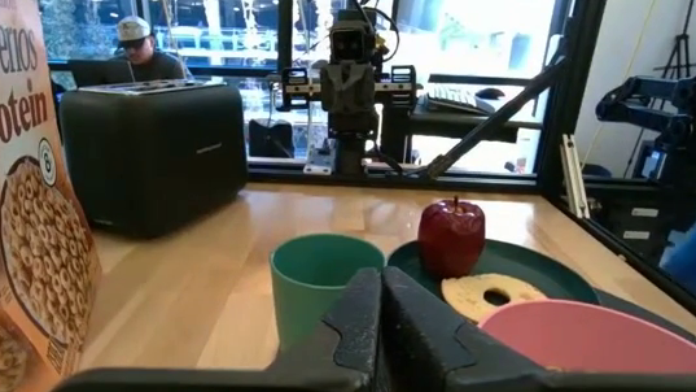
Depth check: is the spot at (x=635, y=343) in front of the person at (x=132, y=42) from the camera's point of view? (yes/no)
yes
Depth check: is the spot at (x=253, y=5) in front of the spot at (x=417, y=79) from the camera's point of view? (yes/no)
no
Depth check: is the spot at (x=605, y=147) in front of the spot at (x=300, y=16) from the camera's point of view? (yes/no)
no
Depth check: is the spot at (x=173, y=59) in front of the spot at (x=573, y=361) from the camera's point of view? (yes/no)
no
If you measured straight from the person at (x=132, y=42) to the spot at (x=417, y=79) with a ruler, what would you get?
2.56 m
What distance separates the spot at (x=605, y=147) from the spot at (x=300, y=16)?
2.99 m
